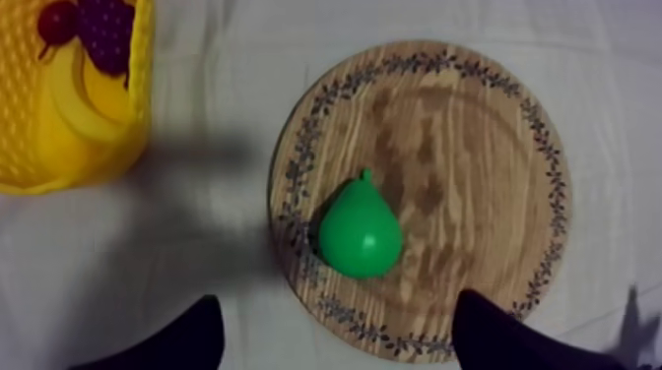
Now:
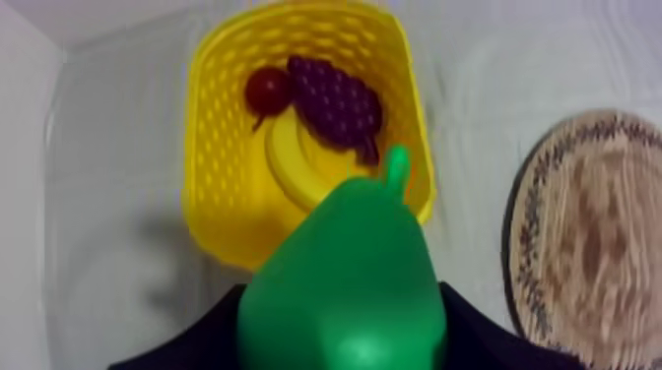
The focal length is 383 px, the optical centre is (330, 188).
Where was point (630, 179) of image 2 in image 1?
[456, 119]
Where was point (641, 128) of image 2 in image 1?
[482, 66]
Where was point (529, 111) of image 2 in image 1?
[328, 33]
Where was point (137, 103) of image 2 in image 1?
out of view
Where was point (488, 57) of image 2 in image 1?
out of view
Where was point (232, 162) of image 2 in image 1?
[13, 95]
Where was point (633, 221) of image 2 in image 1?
[454, 169]
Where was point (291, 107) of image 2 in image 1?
[67, 37]
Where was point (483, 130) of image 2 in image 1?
[264, 53]
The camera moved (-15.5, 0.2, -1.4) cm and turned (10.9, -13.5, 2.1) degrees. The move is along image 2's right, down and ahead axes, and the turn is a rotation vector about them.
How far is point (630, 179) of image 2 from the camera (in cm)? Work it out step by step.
Match in image 1: (456, 119)
Lens distortion: too large to triangulate
Depth by eye: about 36.9 cm
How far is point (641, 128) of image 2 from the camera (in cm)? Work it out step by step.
Match in image 1: (482, 66)
Lens distortion: too large to triangulate
Depth by eye: about 37.6 cm
